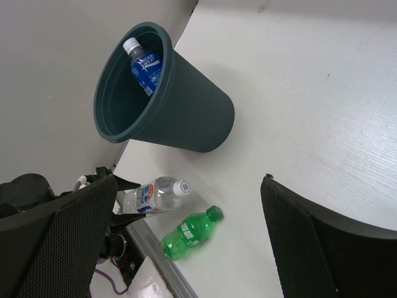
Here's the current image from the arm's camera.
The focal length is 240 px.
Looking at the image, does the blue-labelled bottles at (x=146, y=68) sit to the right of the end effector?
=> no
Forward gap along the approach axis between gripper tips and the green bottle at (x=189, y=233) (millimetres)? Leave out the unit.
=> 111
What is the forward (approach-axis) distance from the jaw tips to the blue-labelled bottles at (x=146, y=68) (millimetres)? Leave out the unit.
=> 335
